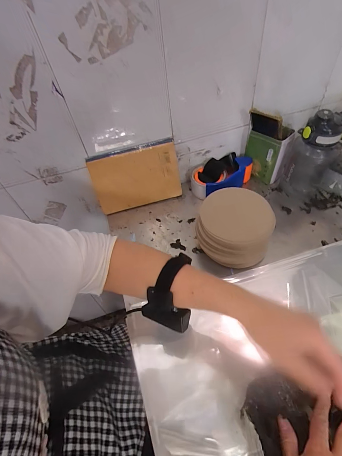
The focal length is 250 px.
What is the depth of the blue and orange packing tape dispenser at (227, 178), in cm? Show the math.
Edge pixels: (190, 184), (252, 164)
Actual size ≈ 16.9 cm
Size in the image = √((252 - 190)² + (184 - 164)²) = 65 px
Distance from the camera = focal length · actual size / size in the image = 250 · 16.9 / 65 = 65.0 cm
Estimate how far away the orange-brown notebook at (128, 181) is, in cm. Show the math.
Edge pixels: (92, 186), (178, 165)
Actual size ≈ 21.3 cm
Size in the image = √((178 - 92)² + (186 - 165)²) = 89 px
Distance from the camera = focal length · actual size / size in the image = 250 · 21.3 / 89 = 59.8 cm
